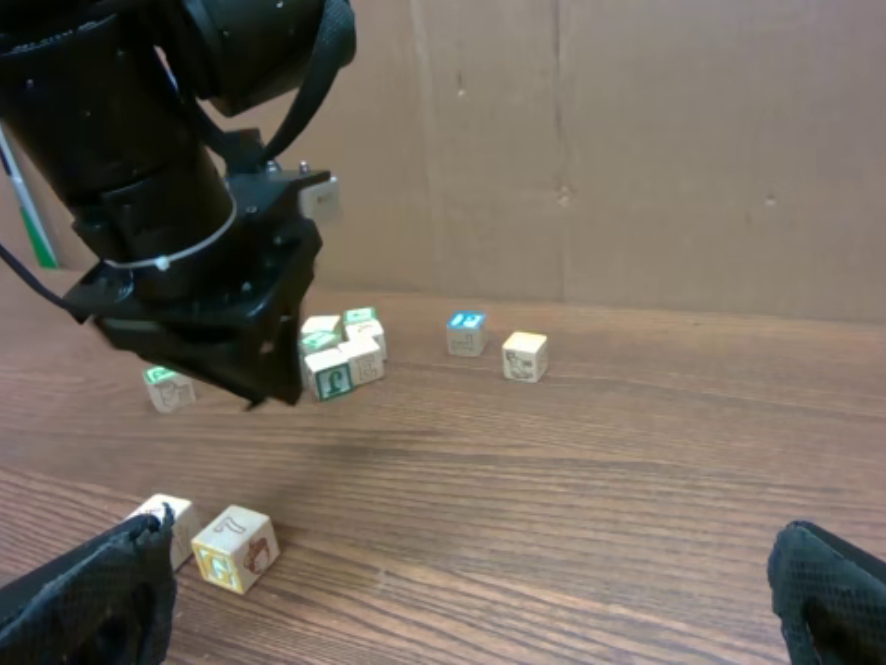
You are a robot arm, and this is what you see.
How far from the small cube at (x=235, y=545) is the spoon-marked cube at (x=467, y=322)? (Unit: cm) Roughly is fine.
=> About 28 cm
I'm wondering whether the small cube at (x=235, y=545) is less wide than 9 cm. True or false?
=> True
